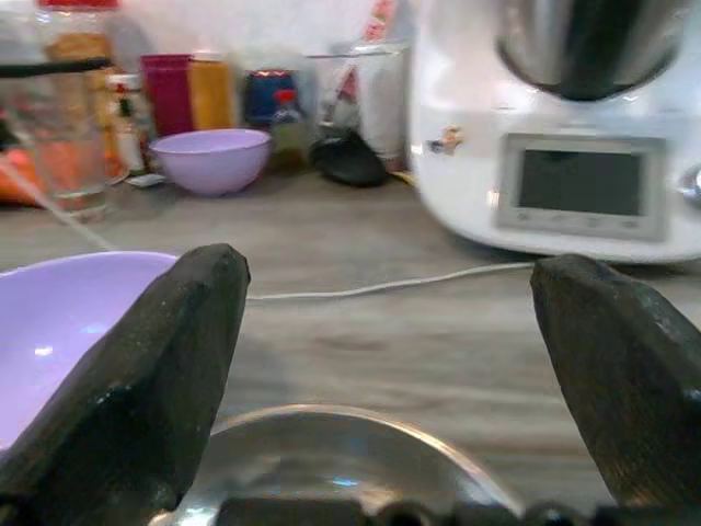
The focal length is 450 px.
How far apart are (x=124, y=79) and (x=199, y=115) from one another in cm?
11.0

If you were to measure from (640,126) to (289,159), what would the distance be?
0.433 metres

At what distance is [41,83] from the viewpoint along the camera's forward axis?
1.353ft

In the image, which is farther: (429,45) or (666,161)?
(429,45)

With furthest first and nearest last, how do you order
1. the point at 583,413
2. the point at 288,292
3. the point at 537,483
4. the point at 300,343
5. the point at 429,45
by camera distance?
the point at 429,45 > the point at 288,292 > the point at 300,343 > the point at 537,483 > the point at 583,413

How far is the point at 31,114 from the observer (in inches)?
16.79

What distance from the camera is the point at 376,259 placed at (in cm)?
38.9

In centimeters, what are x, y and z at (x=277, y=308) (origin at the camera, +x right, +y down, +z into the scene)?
(-5.2, 3.8, 31.8)

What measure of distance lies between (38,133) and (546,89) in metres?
0.484

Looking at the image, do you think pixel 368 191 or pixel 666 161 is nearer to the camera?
pixel 666 161

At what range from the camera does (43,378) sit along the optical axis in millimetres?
229

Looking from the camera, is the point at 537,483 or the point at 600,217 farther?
the point at 600,217

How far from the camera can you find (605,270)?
8.7 cm

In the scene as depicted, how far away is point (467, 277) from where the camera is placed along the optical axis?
1.162 feet

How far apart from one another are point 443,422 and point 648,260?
225mm

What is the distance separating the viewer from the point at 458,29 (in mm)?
433

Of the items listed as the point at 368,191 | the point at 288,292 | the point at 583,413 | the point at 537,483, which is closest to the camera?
the point at 583,413

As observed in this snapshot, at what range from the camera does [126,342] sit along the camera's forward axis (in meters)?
0.063

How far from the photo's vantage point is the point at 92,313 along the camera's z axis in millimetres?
248

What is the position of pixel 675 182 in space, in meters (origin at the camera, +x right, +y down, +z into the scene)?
(0.247, -0.055, 0.338)

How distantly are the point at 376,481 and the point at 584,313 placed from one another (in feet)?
0.387

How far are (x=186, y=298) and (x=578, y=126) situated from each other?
0.386m

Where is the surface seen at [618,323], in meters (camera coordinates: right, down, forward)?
(0.043, 0.011, 0.071)
